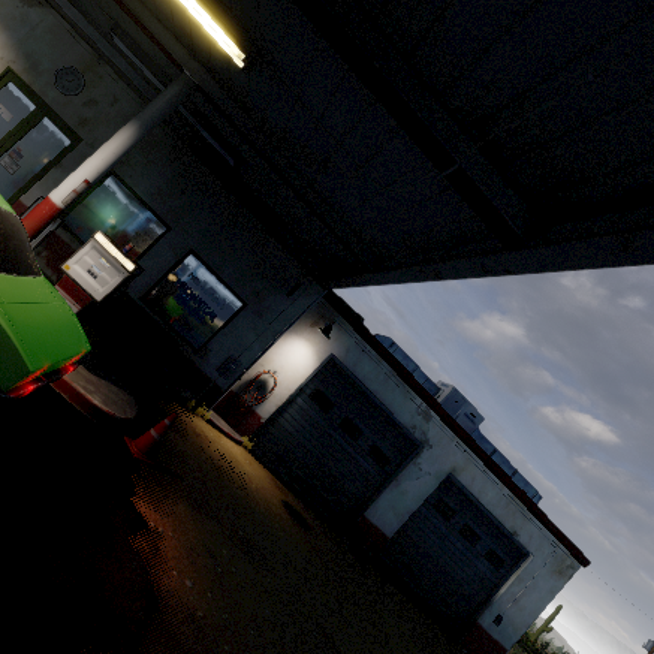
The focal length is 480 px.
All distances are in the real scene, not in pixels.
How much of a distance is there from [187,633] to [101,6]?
30.6ft

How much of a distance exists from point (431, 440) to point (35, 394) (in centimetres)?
993

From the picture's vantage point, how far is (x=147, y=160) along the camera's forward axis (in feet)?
32.9

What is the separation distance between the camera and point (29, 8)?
369 inches

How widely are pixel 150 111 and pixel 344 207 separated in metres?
2.96

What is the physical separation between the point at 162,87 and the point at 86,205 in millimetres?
3236

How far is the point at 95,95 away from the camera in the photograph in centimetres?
974

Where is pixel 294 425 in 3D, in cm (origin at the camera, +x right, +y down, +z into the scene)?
(-85, 251, 1217)

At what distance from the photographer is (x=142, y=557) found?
4.50m

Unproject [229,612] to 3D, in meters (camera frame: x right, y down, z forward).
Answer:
(-1.00, 2.92, 4.90)

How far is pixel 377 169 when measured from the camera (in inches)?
195

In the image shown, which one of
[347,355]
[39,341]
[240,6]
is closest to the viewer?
[39,341]

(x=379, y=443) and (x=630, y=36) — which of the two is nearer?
(x=630, y=36)

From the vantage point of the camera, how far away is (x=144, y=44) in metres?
7.72

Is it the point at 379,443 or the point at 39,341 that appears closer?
the point at 39,341

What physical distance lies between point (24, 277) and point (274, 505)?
281 inches

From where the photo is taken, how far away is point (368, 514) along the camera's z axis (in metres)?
12.6

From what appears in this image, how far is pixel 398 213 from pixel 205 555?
4499 mm

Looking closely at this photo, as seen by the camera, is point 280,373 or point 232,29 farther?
point 280,373

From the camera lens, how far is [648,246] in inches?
102

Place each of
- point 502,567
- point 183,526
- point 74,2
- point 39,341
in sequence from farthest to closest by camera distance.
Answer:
point 502,567 → point 74,2 → point 183,526 → point 39,341

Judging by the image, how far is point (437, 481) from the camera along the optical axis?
509 inches

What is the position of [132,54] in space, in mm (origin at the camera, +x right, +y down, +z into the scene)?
(-3335, -4659, 8013)
